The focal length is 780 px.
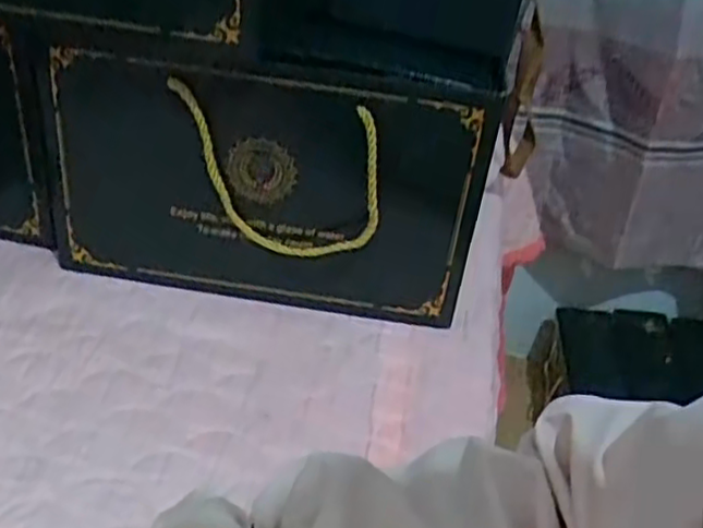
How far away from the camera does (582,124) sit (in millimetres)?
1324

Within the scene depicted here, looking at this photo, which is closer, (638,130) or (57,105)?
(57,105)

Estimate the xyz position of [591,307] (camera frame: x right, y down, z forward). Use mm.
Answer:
(468, 84, 1528)

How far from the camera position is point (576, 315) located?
1.520 m

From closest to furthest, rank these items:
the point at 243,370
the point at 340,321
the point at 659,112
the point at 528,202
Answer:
the point at 243,370
the point at 340,321
the point at 528,202
the point at 659,112

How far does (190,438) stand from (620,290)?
1254 mm

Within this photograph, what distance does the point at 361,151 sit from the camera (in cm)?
45.1

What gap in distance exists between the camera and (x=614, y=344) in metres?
1.567

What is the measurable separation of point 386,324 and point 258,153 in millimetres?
143

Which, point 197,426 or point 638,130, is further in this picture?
point 638,130

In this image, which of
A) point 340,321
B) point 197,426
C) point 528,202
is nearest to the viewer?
point 197,426

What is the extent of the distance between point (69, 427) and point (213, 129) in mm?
184

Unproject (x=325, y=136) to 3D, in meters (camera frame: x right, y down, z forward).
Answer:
(-0.015, -0.072, 0.445)

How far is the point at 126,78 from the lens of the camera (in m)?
0.434

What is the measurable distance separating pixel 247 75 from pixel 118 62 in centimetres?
7.2

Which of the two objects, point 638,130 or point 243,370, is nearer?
point 243,370

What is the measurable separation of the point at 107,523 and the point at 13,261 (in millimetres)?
241

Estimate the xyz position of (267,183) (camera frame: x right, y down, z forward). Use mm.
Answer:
(-51, -49, 477)

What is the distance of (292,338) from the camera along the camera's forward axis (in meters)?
0.500

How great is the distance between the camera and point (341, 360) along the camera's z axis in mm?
491

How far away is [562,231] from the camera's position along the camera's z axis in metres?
1.389

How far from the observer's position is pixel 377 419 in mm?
449

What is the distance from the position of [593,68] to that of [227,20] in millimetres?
1034
